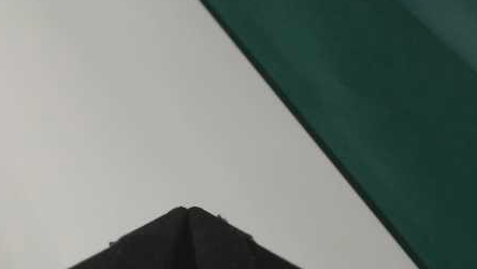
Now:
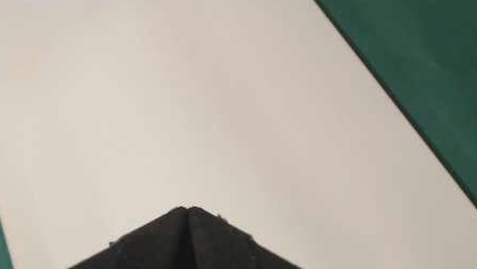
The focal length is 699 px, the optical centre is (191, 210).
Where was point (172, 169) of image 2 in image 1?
[107, 216]
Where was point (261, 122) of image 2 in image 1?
[189, 164]
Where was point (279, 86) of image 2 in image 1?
[204, 128]
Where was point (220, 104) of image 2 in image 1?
[149, 149]
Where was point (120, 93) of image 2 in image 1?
[52, 143]
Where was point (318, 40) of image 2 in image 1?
[237, 81]
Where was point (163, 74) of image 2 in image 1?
[93, 123]
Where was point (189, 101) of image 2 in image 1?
[119, 148]
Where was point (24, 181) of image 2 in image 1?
out of view
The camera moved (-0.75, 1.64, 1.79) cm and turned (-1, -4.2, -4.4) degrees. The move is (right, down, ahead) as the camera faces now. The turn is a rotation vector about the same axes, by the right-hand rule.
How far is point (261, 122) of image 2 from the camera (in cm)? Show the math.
In image 1: (189, 164)
Lens distortion: small
Without the rotation = (189, 164) rotated by (1, 4.2, 4.4) degrees = (244, 154)
Parallax in y = 154 - 122 = 32 px
Pixels from centre = 154 - 210 = -56 px
Depth = (focal length * move down - pixels from centre * move ahead) / parallax = (699 * 1.64 - (-56) * 1.79) / 32 = (1146.36 - (-100.24)) / 32 = 1246.6 / 32 = 39.0 cm
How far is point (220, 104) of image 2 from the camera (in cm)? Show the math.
In image 1: (149, 149)
Lens distortion: small
Without the rotation = (149, 149) rotated by (1, 4.2, 4.4) degrees = (205, 136)
Parallax in y = 136 - 104 = 32 px
Pixels from centre = 136 - 210 = -74 px
Depth = (focal length * move down - pixels from centre * move ahead) / parallax = (699 * 1.64 - (-74) * 1.79) / 32 = (1146.36 - (-132.46)) / 32 = 1278.82 / 32 = 40.0 cm
